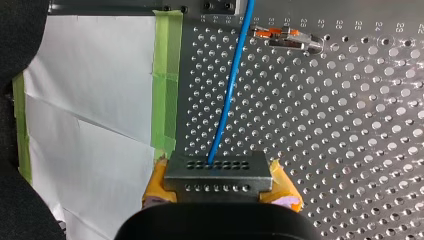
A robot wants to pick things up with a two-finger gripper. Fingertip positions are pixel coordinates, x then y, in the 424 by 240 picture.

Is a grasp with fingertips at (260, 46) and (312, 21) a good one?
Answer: Yes

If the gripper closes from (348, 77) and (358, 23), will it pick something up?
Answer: No

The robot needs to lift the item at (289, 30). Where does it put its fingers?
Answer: [[283, 56], [286, 16]]

